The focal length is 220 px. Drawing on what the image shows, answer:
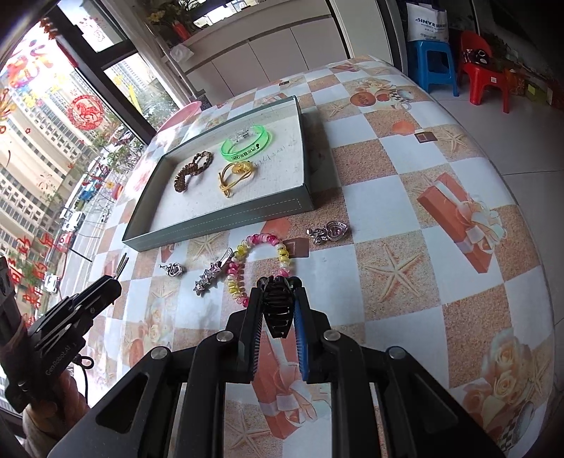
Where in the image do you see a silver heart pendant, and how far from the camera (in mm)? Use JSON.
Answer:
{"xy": [330, 230], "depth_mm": 185}

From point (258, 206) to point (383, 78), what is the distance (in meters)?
0.35

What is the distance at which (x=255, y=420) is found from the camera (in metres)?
0.13

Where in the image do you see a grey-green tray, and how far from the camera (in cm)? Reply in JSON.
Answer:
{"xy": [226, 220], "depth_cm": 22.4}

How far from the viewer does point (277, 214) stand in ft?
0.70

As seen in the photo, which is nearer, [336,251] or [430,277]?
[430,277]

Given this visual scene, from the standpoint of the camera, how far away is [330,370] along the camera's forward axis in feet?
0.20

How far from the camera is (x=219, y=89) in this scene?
125.6 cm

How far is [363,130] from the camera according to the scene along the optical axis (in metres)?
0.24

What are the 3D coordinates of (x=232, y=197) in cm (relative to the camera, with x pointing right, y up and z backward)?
(-5.4, 5.4, -26.0)

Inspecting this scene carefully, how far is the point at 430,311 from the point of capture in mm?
123

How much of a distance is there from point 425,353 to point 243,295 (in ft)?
0.53

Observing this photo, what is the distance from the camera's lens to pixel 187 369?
6.2 cm

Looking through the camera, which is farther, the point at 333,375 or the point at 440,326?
the point at 440,326

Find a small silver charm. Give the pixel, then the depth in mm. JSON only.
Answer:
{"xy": [173, 270], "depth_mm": 242}

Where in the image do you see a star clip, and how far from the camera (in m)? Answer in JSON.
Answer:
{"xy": [210, 277], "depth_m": 0.212}

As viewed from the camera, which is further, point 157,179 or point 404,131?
point 157,179

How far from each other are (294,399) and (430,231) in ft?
0.57

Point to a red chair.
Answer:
[485,75]

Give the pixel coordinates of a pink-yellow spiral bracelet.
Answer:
(257, 268)

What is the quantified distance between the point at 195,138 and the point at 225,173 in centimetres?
13.7

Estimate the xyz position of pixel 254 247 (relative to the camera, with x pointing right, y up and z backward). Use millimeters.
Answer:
(-22, -7, -215)

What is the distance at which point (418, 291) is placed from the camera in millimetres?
134
